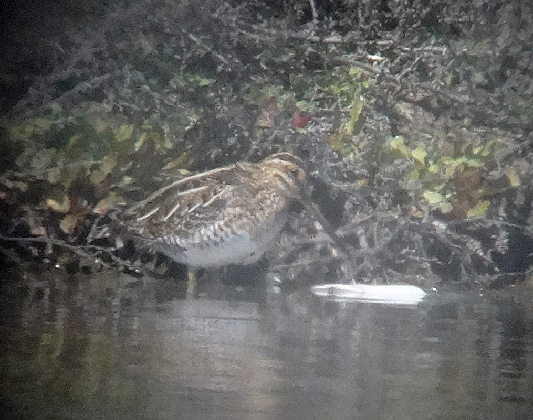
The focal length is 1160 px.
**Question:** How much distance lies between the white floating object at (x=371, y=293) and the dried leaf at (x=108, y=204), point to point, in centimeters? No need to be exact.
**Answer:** 29 centimeters

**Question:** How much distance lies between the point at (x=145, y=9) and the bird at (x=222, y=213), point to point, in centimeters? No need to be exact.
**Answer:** 24 centimeters

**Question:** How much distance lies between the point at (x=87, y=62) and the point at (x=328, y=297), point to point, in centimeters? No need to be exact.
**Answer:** 36 centimeters

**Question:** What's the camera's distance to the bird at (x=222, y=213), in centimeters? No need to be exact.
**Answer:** 121 centimeters

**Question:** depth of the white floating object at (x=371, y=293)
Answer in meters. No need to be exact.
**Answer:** 1.19 meters

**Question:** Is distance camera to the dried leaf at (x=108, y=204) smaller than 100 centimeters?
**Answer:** no

